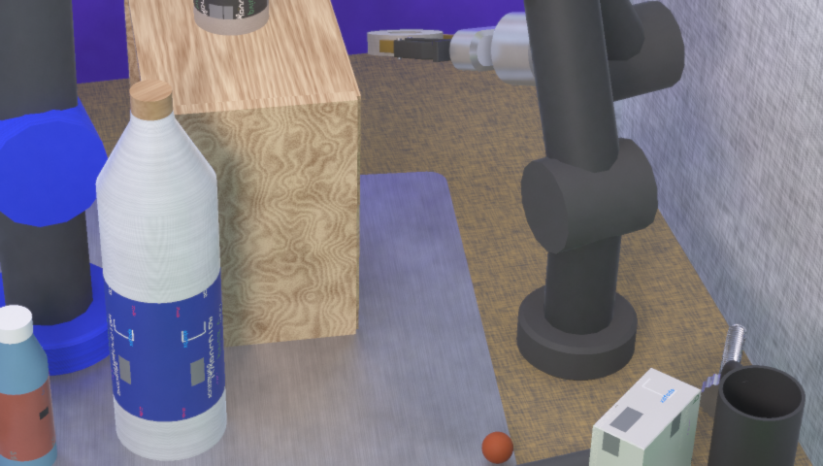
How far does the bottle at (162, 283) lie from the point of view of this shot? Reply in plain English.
It's about 1.46 metres away.
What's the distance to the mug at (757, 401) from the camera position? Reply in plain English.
That's 1.56 metres.
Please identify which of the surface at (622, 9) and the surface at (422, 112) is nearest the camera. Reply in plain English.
the surface at (622, 9)
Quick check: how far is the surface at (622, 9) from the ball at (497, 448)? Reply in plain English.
Best guess: 0.37 metres.
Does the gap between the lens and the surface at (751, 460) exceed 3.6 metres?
No.
